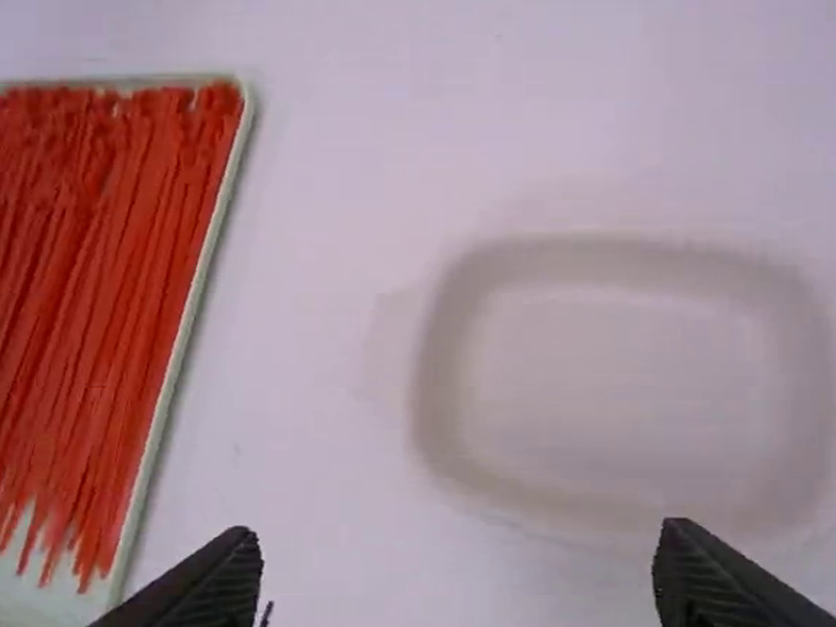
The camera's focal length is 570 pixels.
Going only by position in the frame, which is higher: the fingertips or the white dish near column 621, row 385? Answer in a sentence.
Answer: The white dish near column 621, row 385 is higher in the frame.
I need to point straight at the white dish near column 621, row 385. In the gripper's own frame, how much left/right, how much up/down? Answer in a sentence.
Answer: The in-plane displacement from the gripper axis to the white dish near column 621, row 385 amounts to 83mm to the right and 72mm down.
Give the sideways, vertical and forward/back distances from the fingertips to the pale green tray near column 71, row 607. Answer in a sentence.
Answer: Along the gripper's own axes, the pale green tray near column 71, row 607 is offset from the fingertips by 222mm to the left, 203mm down and 154mm forward.
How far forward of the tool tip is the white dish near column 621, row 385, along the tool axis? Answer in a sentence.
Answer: In the gripper's forward direction, the gap from the tips to the white dish near column 621, row 385 measures 183mm.
